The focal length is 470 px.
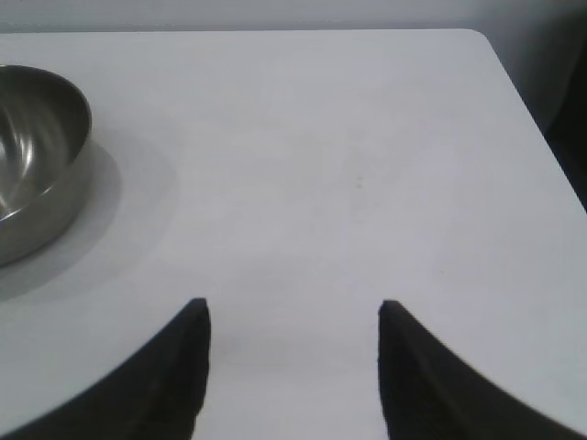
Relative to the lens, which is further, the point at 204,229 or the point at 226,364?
the point at 204,229

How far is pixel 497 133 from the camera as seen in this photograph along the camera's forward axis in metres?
0.505

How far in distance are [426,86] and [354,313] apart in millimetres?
325

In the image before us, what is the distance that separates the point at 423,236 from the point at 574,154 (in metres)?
0.417

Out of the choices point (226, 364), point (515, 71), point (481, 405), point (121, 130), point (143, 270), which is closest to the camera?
point (481, 405)

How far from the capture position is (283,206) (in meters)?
0.437

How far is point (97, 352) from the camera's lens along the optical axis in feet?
1.120

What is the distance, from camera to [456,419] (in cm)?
7.2

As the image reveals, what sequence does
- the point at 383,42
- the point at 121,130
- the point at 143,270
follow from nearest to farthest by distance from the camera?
the point at 143,270, the point at 121,130, the point at 383,42

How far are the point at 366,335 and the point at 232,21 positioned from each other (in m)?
0.516

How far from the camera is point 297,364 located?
334 millimetres

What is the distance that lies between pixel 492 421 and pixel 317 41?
0.623 meters

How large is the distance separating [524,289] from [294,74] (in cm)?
36.1

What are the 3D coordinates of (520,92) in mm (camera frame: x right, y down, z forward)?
(368, -194, 780)

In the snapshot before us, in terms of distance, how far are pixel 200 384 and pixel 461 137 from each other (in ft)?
1.491

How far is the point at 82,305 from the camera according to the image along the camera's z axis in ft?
1.206

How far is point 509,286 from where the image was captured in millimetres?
377

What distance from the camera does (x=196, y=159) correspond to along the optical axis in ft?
1.577

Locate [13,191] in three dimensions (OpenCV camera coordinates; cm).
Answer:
(-26.2, -1.7, 43.9)

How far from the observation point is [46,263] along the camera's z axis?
15.53 inches

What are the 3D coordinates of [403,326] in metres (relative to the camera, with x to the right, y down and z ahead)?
(0.024, 0.026, 0.105)

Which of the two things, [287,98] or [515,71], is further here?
[515,71]
